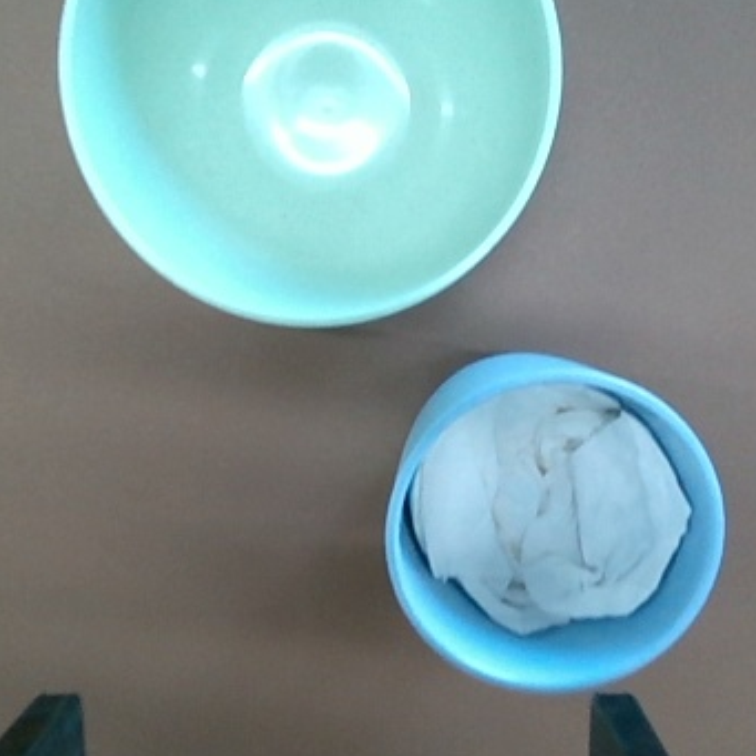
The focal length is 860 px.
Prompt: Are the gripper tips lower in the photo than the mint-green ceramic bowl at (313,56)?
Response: Yes

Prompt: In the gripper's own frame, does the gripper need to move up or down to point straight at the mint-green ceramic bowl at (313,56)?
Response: Up

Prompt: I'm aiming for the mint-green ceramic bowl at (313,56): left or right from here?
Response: Left

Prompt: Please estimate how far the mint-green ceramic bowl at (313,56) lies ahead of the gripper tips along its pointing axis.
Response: 4.6 inches

